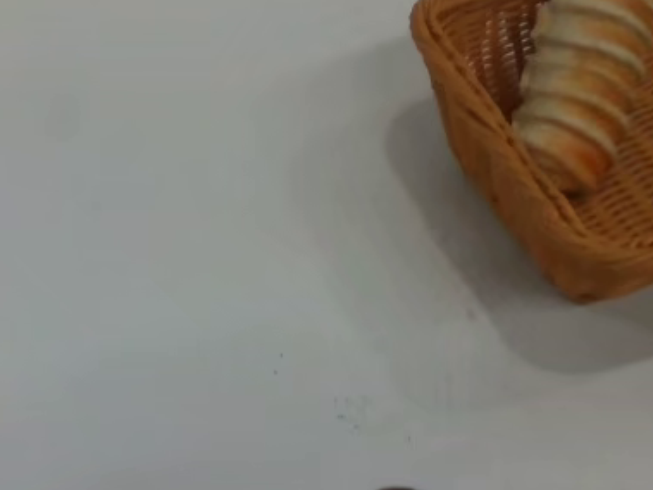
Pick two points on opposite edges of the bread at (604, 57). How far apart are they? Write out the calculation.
Real size ≈ 6.1 cm
Endpoints: (533, 40), (649, 68)
Apparent size = √((649 − 533)² + (68 − 40)²) = 119 px
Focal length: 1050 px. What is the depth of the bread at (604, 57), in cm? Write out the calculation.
Depth = focal length × real size / apparent size = 1050 × 6.1 / 119 = 53.8 cm
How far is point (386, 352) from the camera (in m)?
0.550
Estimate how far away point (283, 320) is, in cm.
56.7
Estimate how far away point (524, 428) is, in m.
0.520
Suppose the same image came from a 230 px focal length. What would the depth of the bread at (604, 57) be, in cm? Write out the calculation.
Depth = focal length × real size / apparent size = 230 × 6.1 / 119 = 11.8 cm
